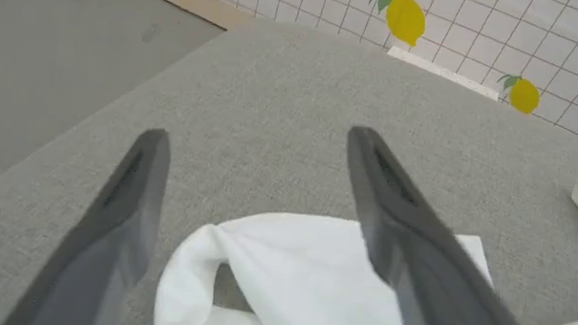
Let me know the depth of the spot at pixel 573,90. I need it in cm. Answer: About 87.6 centimeters.
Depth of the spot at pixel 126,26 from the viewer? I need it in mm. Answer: About 1065 millimeters.
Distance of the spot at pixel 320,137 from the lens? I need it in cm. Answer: About 33.5 centimeters.
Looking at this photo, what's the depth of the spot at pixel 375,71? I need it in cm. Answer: About 43.3 centimeters.
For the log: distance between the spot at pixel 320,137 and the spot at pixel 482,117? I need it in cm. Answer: About 16.1 centimeters.
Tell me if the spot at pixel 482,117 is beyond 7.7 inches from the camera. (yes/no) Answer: Yes.
